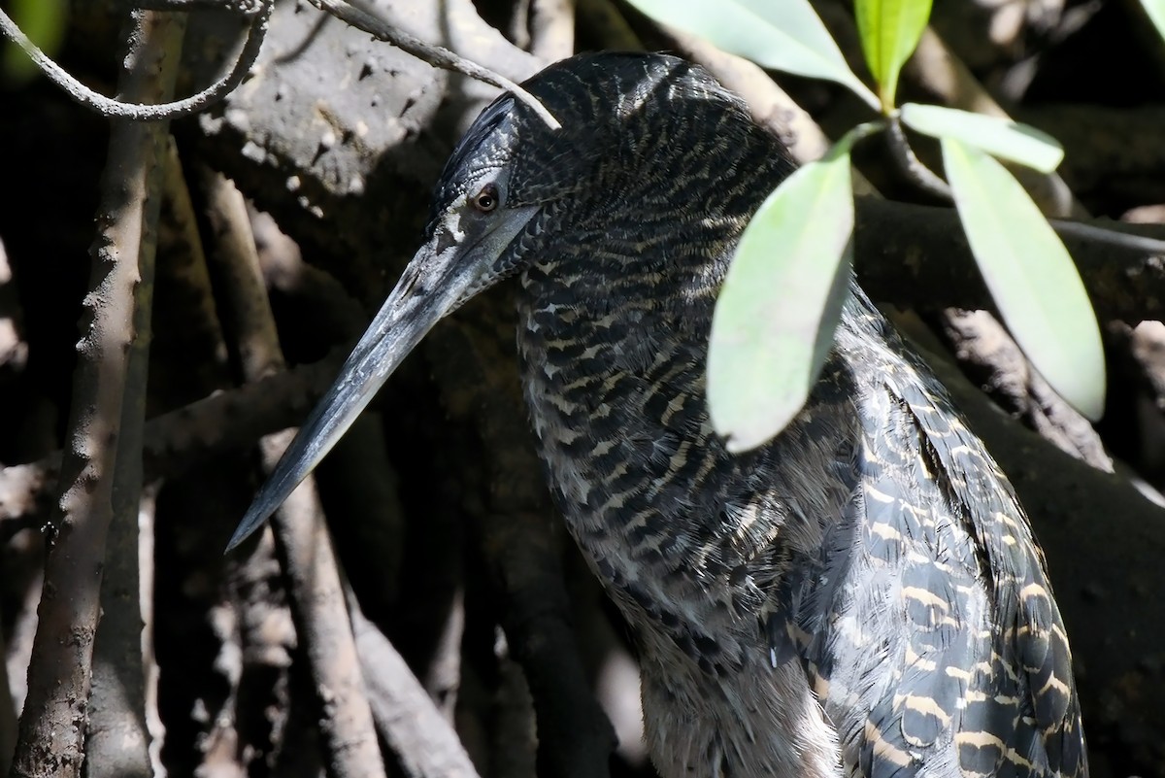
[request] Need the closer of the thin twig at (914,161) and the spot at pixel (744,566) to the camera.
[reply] the thin twig at (914,161)
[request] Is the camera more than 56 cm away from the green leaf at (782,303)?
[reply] no
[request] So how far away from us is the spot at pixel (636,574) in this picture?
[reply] 69.7 cm
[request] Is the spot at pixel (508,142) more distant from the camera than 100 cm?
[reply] no
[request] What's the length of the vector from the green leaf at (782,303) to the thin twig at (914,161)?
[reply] 11.5 cm
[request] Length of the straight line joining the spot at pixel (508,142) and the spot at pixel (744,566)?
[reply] 17.9 cm
